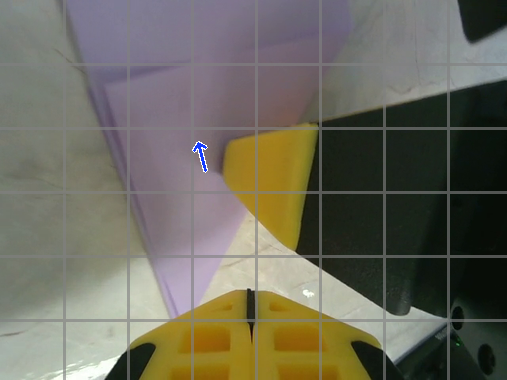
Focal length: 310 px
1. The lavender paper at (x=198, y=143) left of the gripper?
yes
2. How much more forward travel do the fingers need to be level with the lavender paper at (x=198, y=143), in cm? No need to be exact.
3 centimetres
